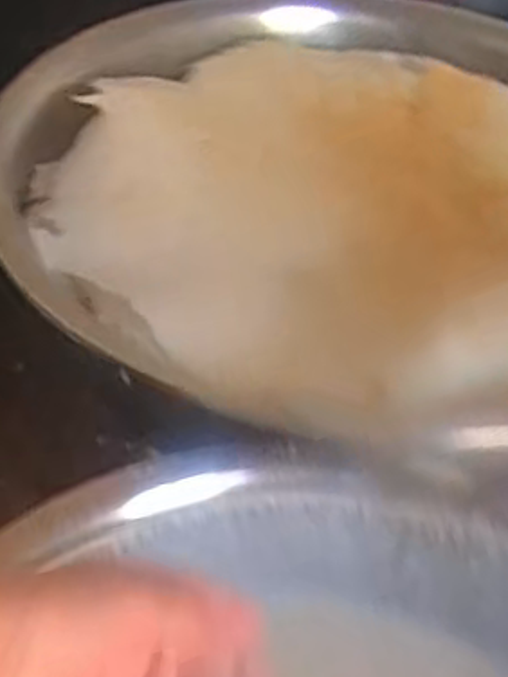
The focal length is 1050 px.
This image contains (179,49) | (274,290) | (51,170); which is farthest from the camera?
(179,49)

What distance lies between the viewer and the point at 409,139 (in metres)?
1.083

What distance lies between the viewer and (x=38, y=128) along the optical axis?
95.3cm

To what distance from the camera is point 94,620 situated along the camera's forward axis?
404 millimetres

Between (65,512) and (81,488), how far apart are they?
0.059ft

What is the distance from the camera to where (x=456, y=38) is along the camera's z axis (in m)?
1.105

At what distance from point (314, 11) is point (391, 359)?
1.684ft

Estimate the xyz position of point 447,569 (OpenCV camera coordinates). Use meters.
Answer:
(0.140, 0.167, 0.756)

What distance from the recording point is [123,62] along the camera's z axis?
1.047 m

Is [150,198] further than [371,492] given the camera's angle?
Yes

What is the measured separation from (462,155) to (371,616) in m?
0.504

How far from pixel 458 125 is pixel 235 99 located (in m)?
0.234

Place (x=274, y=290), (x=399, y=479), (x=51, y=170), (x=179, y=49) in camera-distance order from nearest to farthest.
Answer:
(x=399, y=479), (x=274, y=290), (x=51, y=170), (x=179, y=49)

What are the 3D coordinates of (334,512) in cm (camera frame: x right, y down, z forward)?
(5.6, 12.1, 73.6)

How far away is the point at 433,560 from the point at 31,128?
20.46 inches

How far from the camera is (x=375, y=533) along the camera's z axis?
74.2 cm

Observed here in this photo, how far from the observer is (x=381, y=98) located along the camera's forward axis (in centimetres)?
110.0

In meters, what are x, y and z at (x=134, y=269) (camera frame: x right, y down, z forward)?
(-0.093, -0.054, 0.822)

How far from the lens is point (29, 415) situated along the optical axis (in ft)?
5.662

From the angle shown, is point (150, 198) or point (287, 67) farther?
point (287, 67)

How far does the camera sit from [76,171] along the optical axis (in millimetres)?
947

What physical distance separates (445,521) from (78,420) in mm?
1093

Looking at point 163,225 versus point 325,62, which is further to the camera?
point 325,62
